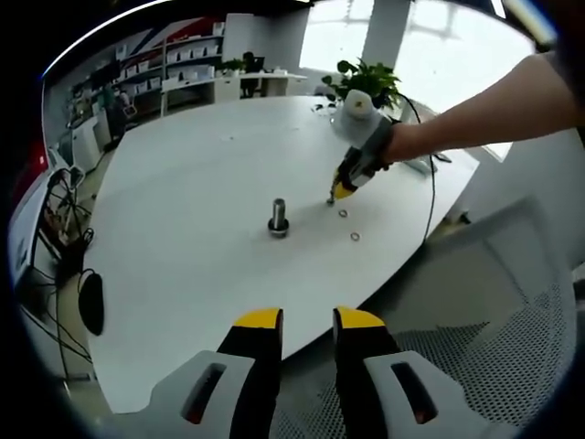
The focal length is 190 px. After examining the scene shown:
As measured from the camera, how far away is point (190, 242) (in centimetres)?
29.2

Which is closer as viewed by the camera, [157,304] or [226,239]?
[157,304]

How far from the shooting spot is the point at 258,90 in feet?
10.158

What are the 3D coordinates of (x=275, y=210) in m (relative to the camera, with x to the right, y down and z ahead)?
(-0.042, -0.019, 0.293)

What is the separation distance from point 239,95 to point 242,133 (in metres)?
2.472

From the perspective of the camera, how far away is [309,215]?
1.225ft

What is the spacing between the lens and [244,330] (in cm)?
8.1

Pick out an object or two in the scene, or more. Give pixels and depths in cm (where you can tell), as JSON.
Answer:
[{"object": "black cable", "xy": [433, 191]}, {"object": "threaded steel stud", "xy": [278, 217], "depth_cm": 30.2}, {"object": "potted plant", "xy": [365, 84], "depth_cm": 74.5}, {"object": "grey mesh chair", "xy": [494, 312]}, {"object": "white table", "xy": [184, 274], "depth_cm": 25.2}]

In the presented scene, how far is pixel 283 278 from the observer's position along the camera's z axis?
27.9 centimetres

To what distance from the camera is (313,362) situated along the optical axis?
0.671 ft

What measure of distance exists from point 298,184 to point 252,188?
0.104 metres

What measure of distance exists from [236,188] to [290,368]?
35.3 cm

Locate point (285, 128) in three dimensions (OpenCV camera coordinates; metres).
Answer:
(-0.067, -0.355, 0.663)

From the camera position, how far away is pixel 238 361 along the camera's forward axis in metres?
0.056

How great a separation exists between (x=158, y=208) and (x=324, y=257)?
35.7cm

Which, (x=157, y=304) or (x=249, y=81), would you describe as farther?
(x=249, y=81)

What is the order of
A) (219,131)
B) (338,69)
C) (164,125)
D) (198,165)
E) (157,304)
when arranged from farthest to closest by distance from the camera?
1. (338,69)
2. (164,125)
3. (219,131)
4. (198,165)
5. (157,304)

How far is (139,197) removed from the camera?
34.1 cm
